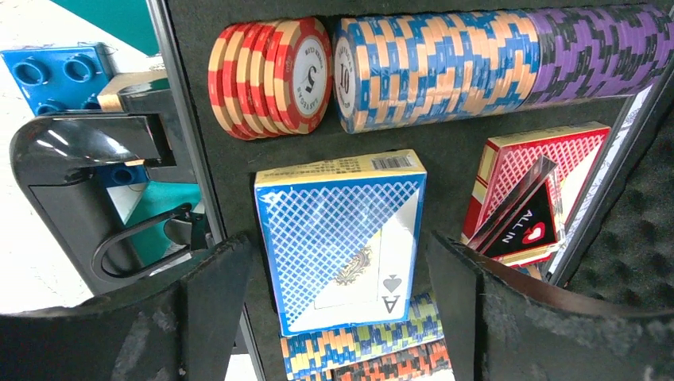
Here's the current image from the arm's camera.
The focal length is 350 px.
[INFO] the blue card deck at x=342, y=230 width (cm): 6.5
[INFO] dist the red card deck at x=521, y=167 to the blue card deck at x=342, y=230 (cm): 9.1
[INFO] depth reading for the red card deck at x=521, y=167 (cm): 16.1
